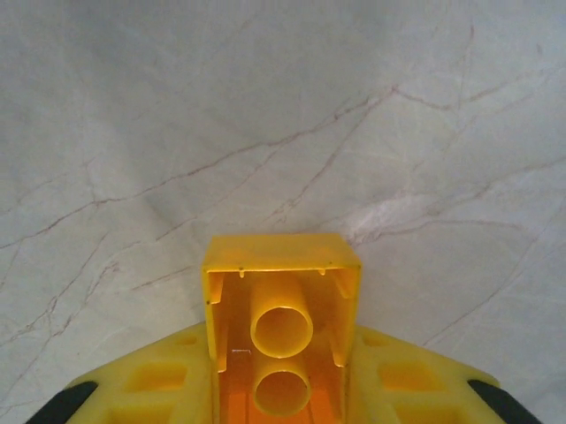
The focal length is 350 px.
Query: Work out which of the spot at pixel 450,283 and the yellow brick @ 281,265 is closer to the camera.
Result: the yellow brick @ 281,265
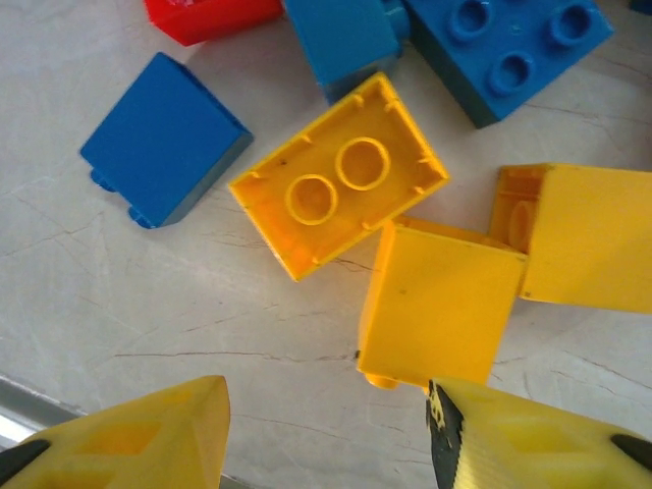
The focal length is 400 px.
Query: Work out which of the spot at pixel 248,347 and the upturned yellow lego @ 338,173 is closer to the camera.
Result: the upturned yellow lego @ 338,173
